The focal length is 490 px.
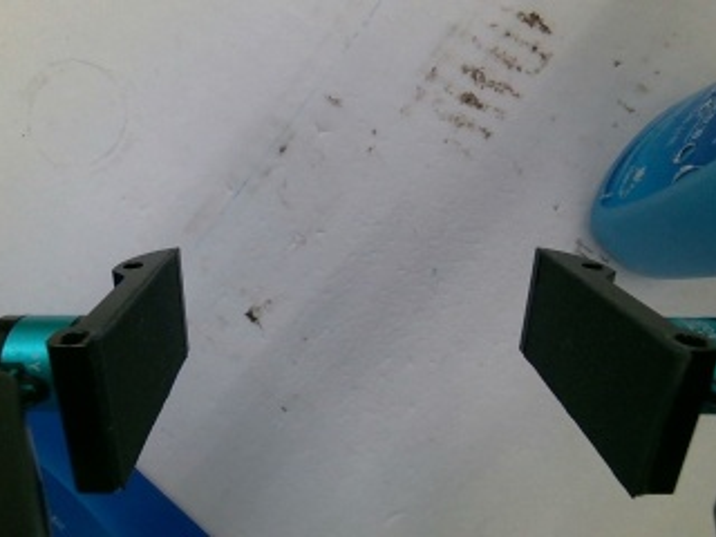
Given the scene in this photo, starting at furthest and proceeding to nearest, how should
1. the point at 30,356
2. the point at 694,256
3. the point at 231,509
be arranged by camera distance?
the point at 231,509
the point at 694,256
the point at 30,356

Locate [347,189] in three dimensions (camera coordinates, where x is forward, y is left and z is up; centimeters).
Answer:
(21.8, 0.5, 3.6)

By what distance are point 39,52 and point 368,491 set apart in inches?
10.15

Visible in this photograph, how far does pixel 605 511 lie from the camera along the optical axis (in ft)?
0.687

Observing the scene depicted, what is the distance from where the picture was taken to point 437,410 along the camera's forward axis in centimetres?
21.1

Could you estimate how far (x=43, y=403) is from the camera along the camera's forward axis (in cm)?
7.0

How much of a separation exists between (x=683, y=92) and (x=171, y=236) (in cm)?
23.4

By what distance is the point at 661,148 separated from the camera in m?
0.182

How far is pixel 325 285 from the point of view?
215 millimetres

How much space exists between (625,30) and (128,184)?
0.234 m

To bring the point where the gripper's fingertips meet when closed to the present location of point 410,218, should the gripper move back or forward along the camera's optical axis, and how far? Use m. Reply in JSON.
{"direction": "forward", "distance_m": 0.103}

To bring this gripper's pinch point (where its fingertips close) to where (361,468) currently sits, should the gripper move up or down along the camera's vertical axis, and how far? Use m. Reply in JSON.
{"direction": "down", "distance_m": 0.079}

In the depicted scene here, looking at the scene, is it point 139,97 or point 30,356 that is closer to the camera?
point 30,356

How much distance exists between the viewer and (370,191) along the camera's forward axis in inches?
8.59

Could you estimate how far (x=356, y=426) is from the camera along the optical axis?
0.691 ft

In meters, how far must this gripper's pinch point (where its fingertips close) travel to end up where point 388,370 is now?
0.106

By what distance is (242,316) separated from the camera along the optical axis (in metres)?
0.214

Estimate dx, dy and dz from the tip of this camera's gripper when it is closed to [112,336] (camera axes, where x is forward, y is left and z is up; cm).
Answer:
(-4.4, 3.6, -0.3)

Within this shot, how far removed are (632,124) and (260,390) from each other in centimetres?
19.9

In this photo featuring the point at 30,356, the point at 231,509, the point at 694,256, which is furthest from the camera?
the point at 231,509

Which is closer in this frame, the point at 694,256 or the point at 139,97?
the point at 694,256

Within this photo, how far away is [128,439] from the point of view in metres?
0.074

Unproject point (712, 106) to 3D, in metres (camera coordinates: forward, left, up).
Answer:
(0.167, -0.114, 0.053)

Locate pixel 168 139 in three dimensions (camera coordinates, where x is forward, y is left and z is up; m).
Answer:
(0.220, 0.089, 0.060)

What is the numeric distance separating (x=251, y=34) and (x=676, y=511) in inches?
10.86

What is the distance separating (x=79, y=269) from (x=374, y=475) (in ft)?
0.535

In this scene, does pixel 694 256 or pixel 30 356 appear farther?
pixel 694 256
